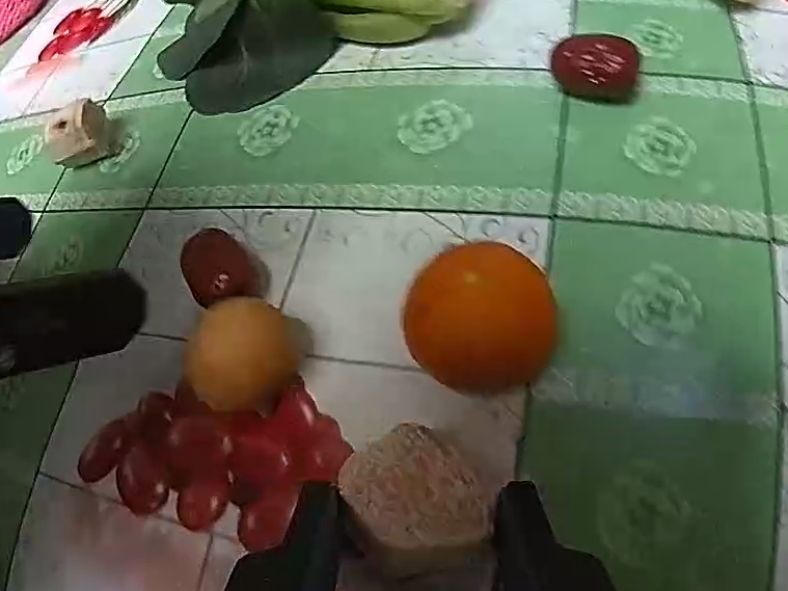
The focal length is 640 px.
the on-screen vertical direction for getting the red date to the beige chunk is down
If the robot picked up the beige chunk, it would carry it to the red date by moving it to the left in the frame.
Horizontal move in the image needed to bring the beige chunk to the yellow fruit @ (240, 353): left.
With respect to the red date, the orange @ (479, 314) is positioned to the right in the frame.
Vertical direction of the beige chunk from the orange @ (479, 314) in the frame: down
